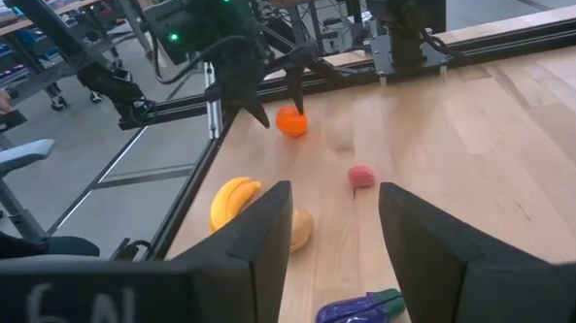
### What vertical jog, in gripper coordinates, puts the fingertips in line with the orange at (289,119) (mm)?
The TCP, moving up or down in the tool frame to center on the orange at (289,119), needs to go 83 millimeters down.

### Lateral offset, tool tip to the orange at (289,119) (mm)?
Close to 43 millimeters left.

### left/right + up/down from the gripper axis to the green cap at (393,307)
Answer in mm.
Move the gripper 56 millimeters right and 152 millimeters down.

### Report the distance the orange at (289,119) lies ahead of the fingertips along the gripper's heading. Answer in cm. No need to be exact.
40 centimeters from the fingertips.

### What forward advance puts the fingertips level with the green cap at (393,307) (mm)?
93 millimeters more.

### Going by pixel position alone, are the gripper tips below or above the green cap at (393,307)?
The gripper tips appear above the green cap at (393,307) in the picture.

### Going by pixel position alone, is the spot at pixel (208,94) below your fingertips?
No.

